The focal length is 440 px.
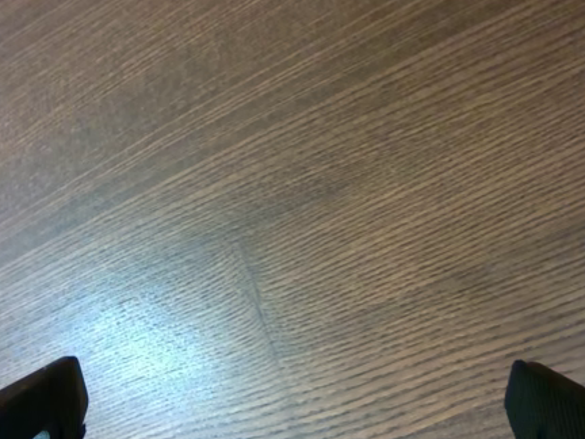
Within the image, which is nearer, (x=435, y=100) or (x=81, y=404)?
(x=81, y=404)

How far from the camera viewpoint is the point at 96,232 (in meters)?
0.232

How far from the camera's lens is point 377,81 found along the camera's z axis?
187 mm

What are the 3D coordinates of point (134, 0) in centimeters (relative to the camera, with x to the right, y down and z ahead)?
(-8.4, -11.7, 23.5)

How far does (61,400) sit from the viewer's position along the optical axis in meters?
0.086

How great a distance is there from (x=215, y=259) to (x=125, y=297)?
0.055 meters

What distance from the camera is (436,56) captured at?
179 millimetres

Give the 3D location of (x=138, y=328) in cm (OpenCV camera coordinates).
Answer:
(-7.6, 5.4, 21.8)

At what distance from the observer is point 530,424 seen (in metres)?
0.086

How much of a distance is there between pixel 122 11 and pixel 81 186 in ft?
0.316

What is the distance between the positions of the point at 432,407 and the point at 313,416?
0.163ft

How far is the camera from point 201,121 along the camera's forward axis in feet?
0.706

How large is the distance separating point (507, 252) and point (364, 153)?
6.9cm

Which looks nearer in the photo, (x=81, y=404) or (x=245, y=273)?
(x=81, y=404)

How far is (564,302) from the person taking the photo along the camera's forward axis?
6.17 inches

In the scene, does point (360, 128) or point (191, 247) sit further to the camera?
point (191, 247)

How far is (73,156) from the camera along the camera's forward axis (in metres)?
0.241
